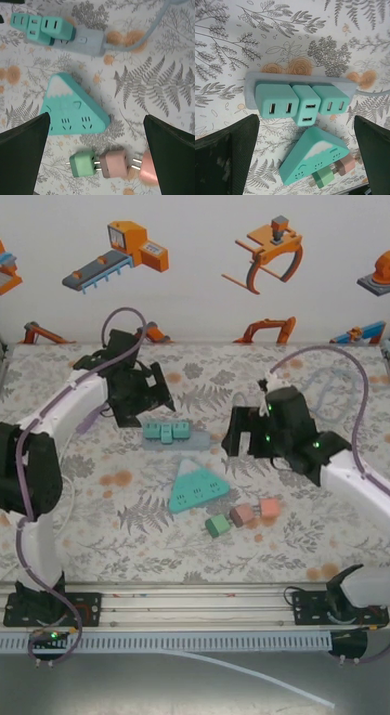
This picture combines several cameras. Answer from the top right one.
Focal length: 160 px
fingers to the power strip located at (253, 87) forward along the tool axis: 5.1 cm
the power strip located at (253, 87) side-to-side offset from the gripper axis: 6.3 cm left
